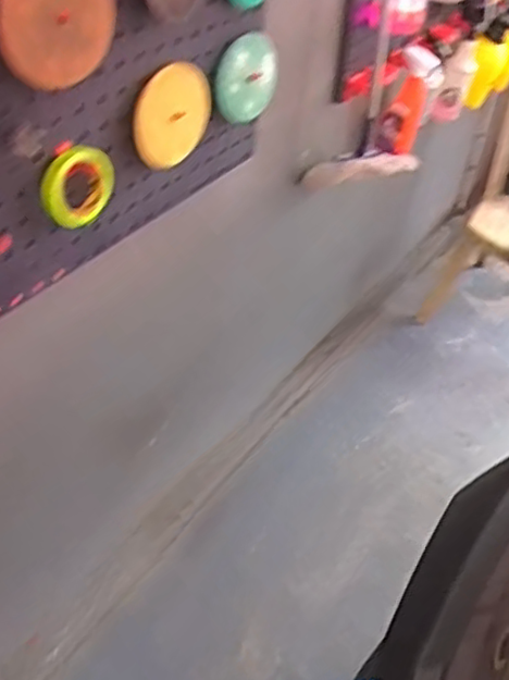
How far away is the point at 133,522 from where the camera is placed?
1.533 metres

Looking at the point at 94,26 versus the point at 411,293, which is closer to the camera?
the point at 94,26

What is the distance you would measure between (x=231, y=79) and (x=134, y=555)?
1034 mm

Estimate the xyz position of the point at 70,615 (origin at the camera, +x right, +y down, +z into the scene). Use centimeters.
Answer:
(-38.1, 57.0, 145.2)

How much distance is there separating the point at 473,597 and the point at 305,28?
1.002m

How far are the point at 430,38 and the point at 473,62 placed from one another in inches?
7.98

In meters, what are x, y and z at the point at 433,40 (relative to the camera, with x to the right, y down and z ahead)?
(0.426, -0.710, 1.590)

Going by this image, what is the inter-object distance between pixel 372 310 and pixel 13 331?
1.421 m

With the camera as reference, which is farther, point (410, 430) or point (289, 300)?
point (410, 430)

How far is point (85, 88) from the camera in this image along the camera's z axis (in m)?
0.827

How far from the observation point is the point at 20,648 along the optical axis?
139.0 centimetres

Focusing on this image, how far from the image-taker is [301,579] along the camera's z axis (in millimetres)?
1605

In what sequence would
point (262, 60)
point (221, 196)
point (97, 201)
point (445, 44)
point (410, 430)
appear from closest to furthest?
point (97, 201)
point (262, 60)
point (221, 196)
point (445, 44)
point (410, 430)

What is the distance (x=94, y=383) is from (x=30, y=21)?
1.938 feet

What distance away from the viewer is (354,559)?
162.5 centimetres

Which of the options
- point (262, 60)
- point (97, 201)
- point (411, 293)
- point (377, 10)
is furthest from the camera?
point (411, 293)

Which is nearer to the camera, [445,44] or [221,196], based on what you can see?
[221,196]

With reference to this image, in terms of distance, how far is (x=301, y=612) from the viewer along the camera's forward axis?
156.3 centimetres

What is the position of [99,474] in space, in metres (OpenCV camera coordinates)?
(-0.323, 0.281, 1.453)

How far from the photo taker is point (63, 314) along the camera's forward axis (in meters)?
1.014

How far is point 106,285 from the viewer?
1.051 m

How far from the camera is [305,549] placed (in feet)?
5.363

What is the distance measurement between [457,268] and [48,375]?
1.443 meters
